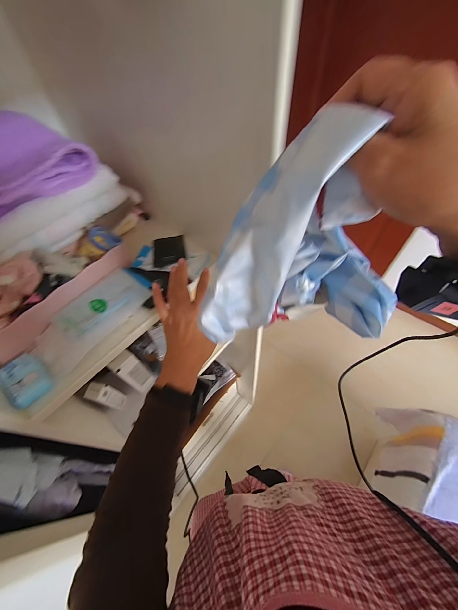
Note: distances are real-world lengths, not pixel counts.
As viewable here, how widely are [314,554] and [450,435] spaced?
3.125 ft

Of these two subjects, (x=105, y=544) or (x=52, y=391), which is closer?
(x=105, y=544)

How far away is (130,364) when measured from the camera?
0.576 metres

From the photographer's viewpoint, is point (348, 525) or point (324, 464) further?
point (324, 464)

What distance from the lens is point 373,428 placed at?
1.343m

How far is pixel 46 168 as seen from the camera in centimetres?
37.8

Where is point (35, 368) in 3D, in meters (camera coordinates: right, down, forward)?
(-0.292, 0.096, 0.361)

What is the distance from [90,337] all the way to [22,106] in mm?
544

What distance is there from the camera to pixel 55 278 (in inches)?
15.20

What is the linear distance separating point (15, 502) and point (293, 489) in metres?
0.393

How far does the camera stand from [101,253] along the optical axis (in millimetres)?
425

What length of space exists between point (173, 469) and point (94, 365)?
19.4cm

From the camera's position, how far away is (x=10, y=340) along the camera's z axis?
0.386m

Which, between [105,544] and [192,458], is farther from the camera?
[192,458]

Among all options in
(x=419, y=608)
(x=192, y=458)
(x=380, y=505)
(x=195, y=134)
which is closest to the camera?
(x=419, y=608)

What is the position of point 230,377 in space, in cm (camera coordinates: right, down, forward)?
(0.5, 30.3, 100.3)

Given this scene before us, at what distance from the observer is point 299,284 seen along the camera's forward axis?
0.220 meters

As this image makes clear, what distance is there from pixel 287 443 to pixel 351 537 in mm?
1248

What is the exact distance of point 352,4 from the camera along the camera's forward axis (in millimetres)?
1212

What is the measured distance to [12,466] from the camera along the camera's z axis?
345 mm

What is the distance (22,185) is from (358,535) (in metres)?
0.596

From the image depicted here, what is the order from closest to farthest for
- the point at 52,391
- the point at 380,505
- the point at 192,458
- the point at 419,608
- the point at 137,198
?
the point at 419,608
the point at 380,505
the point at 52,391
the point at 137,198
the point at 192,458

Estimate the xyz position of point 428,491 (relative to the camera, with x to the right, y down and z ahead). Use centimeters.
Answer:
(60.8, 56.9, 72.8)
